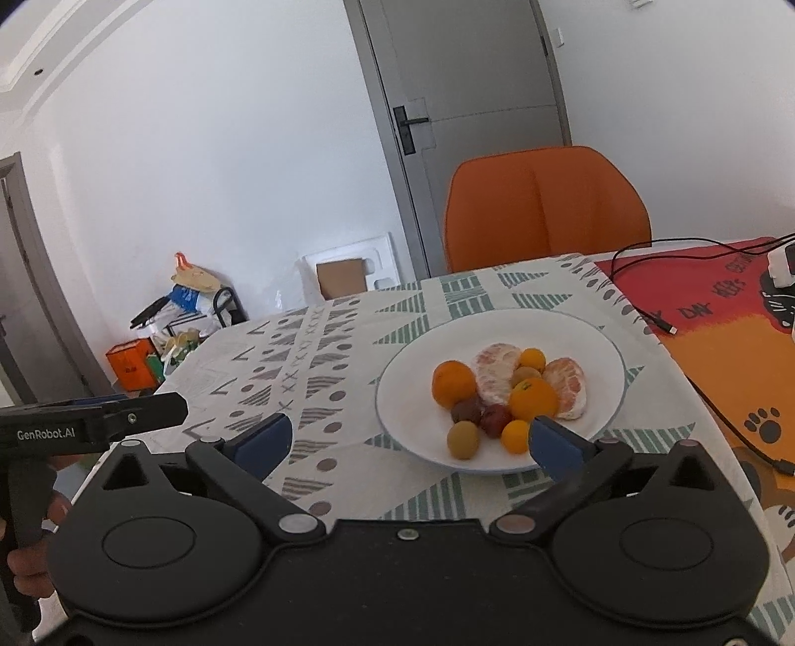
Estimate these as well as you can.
Question: Answer right or left: where is the peeled citrus segment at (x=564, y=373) relative to the white plate at (x=410, y=413) in the photo?
Answer: Right.

Question: what's the camera-frame offset from the yellow fruit at (x=515, y=438) to the whole orange at (x=453, y=384) (left/right, up/down, forward/back)? Give it in mm.
Answer: Left 38 mm, then up 32 mm, then forward 52 mm.

Question: Is the whole orange at (x=453, y=384) narrow enough to fit between gripper fingers that open to 20 mm?
Answer: No.

